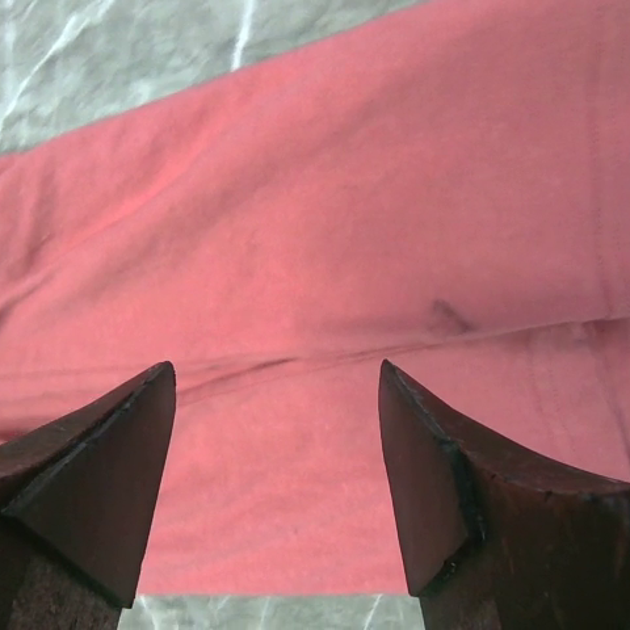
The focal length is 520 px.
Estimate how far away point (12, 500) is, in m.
0.065
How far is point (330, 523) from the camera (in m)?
0.248
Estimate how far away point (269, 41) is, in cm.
20.0
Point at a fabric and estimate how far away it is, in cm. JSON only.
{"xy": [427, 190], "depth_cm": 20.0}
